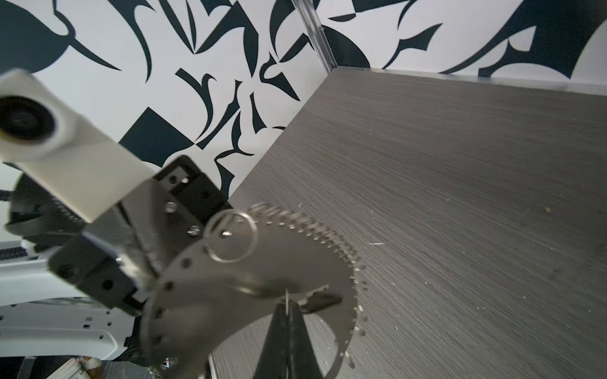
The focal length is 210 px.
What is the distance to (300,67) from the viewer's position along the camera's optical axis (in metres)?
0.678

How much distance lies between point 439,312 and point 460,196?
0.524ft

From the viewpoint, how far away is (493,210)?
0.949 feet

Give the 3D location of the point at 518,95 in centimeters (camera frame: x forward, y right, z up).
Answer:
(33.9, 36.6, 14.6)

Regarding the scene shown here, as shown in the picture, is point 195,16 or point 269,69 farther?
point 269,69

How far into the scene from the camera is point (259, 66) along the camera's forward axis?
61.3 cm

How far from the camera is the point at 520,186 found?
285mm

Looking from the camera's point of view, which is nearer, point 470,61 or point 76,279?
point 76,279

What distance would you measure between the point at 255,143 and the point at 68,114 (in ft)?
2.004

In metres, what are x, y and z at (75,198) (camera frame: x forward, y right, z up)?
(0.129, -0.131, -0.004)

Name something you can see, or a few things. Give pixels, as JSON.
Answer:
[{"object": "keyring", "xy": [255, 236]}]

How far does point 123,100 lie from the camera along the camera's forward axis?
19.23 inches

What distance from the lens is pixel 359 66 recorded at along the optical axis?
2.067 ft

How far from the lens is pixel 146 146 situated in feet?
1.811

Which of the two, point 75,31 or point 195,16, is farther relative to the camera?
point 195,16

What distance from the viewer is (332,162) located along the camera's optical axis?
0.494 meters

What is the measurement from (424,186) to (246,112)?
0.516 metres

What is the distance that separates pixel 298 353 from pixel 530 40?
52.2 centimetres
